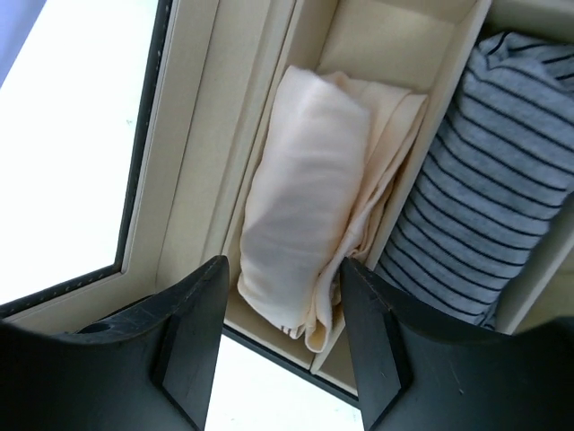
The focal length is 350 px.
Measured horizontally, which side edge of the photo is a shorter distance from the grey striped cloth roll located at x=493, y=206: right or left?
Right.

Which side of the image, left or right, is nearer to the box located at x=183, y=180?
Left.

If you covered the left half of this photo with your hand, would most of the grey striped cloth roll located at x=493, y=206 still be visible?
Yes.

